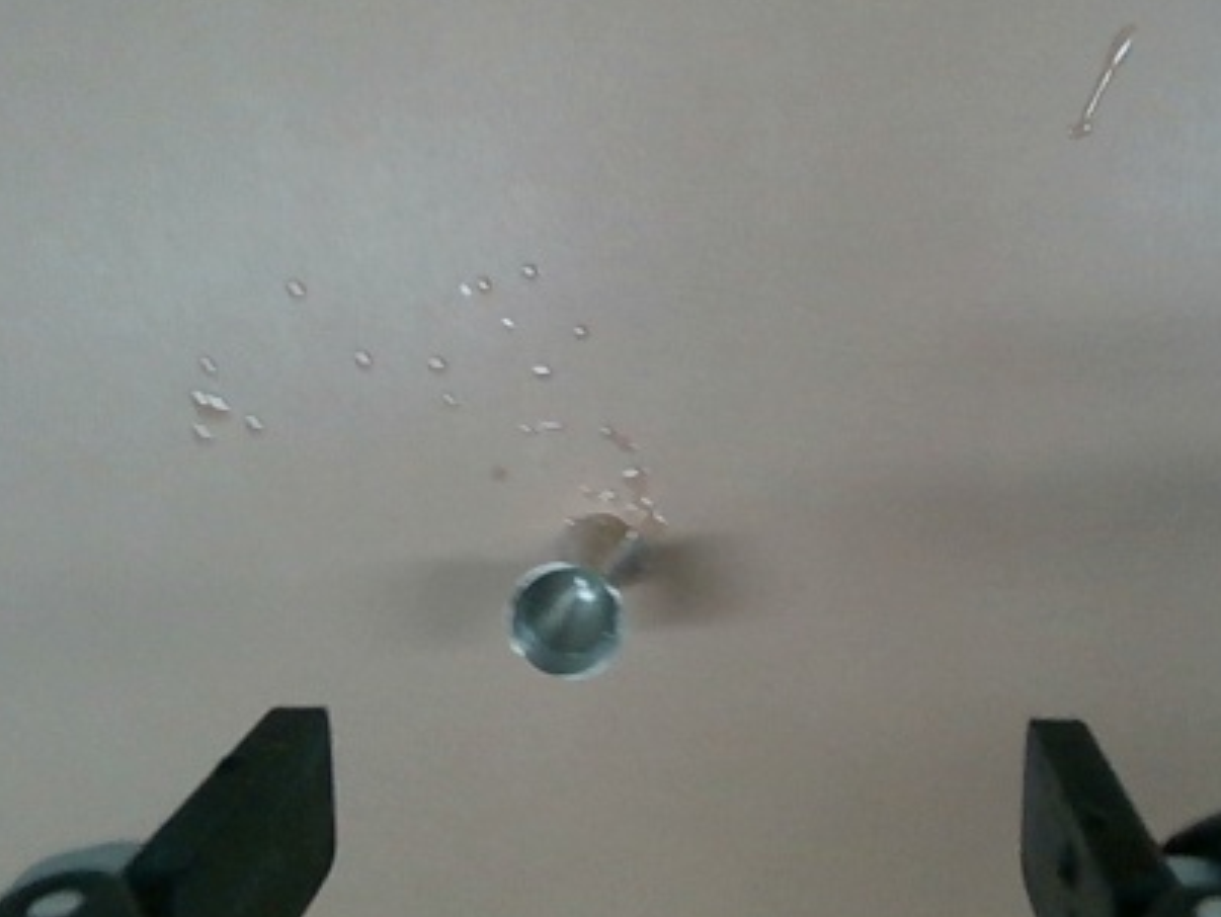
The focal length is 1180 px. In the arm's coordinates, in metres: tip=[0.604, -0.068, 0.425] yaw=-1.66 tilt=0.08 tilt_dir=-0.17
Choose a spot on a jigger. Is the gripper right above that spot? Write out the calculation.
Jigger: at (566, 617)
Spot straight below the gripper: (730, 450)
Offset right in the picture ~ -0.070 m
Offset up in the picture ~ -0.061 m
Picture right, in the arm's axes = (cos(yaw), sin(yaw)) = (cos(-1.66), sin(-1.66)) = (-0.089, -0.996)
Picture up, in the arm's axes = (-sin(yaw), cos(yaw)) = (0.996, -0.089)
Move = offset right * picture right + offset up * picture up = -0.070 * (-0.089, -0.996) + (-0.061) * (0.996, -0.089) = (-0.055, 0.075) m
New position = tip + move = (0.604, -0.068) + (-0.055, 0.075) = (0.549, 0.007) m
Distance to move = sqrt((-0.055)**2 + 0.075**2) = 0.093 m
Lined up (within 0.02 m)? 0.093 >= 0.02, so no
